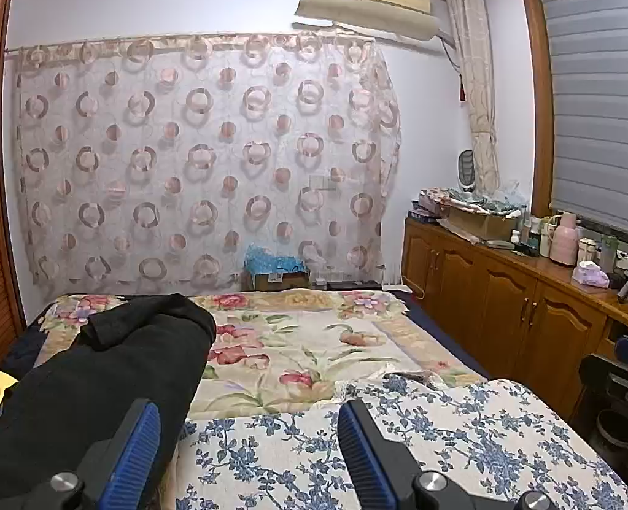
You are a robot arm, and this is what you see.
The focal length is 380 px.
What's the range from the camera to the black garment @ (82, 394) in feet? Leave out the unit. 0.8
Is the pink floral blanket @ (315, 351) nearer the camera than pixel (509, 73), or is it the reverse? pink floral blanket @ (315, 351)
What's the depth to pixel (380, 61) in feet? Leave out the unit. 6.9
